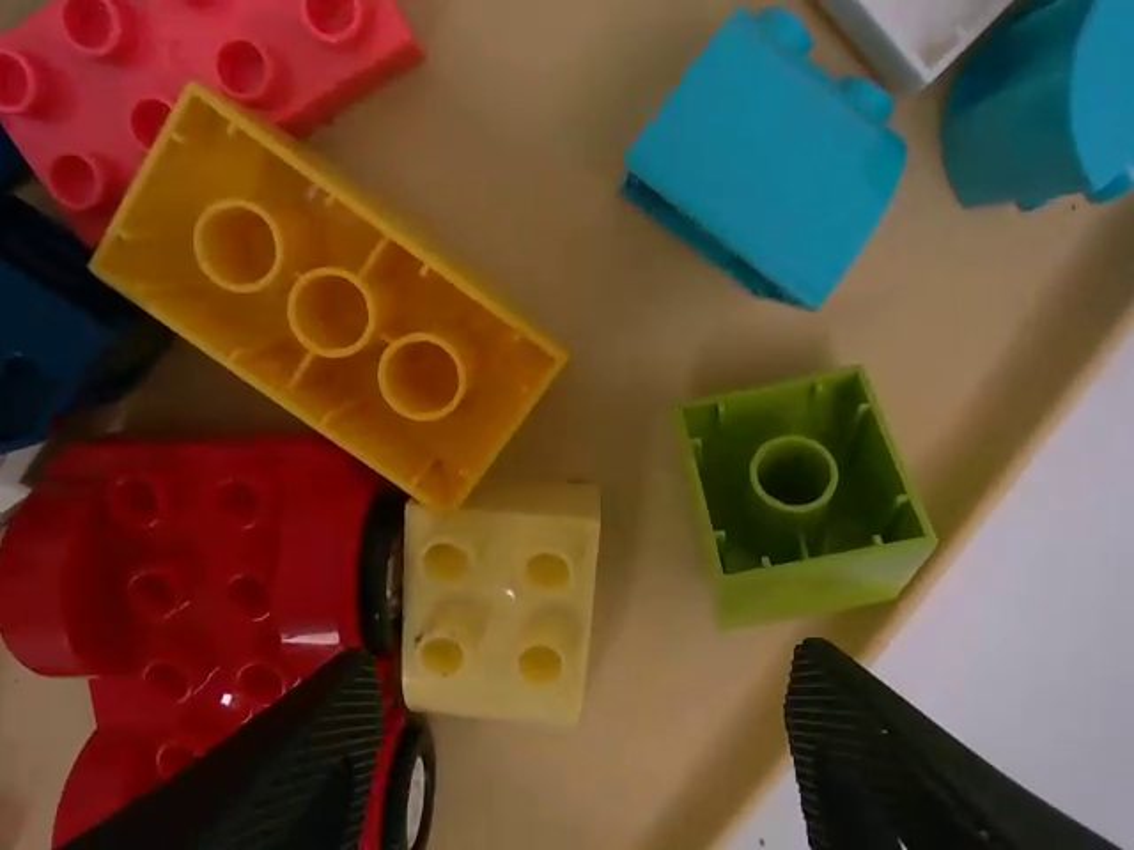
What's the blue block near (x=771, y=160)'s width (cm)? Number only.
3.3
Give the depth of the upturned orange-yellow block near (x=339, y=293) relative to the camera. Answer in cm. Number only.
10.5
What distance separates the blue block near (x=771, y=160) from the camera (cm)? Number only.
9.3
How much distance separates the camera from the pale yellow block near (x=500, y=611) (cm)? Number only.
11.7
